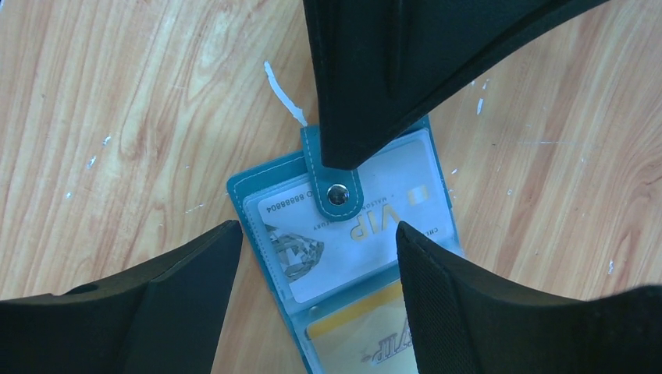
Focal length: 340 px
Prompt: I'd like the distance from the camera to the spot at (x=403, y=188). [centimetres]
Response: About 16.5cm.

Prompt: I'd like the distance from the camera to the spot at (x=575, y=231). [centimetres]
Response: About 21.3cm.

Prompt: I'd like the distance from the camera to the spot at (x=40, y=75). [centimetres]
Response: About 13.1cm.

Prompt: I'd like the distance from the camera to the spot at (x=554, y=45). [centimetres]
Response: About 19.1cm.

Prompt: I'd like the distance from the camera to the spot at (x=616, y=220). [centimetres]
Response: About 22.1cm.

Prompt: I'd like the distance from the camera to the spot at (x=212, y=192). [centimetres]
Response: About 15.3cm.

